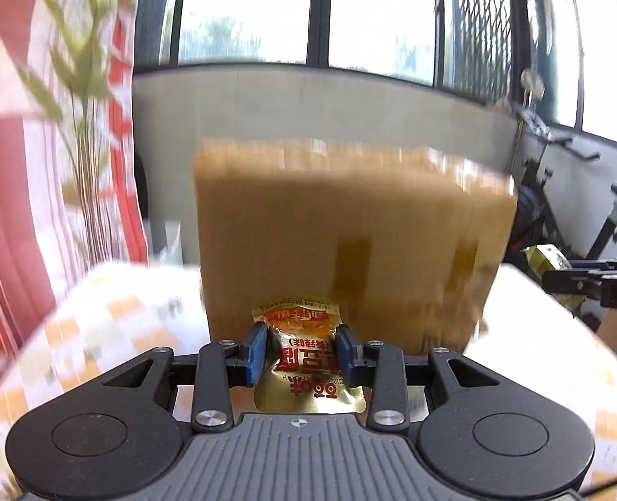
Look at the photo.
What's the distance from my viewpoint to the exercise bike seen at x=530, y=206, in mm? 1278 millimeters or so.
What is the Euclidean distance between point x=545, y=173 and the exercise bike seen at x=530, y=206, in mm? 203 millimeters or so.
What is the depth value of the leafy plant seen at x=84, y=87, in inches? Somewhere near 15.3 inches.
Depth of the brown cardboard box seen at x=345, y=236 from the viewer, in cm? Somewhere near 22.0 centimeters.
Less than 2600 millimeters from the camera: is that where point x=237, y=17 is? Yep.
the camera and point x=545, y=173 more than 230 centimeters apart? Nope.
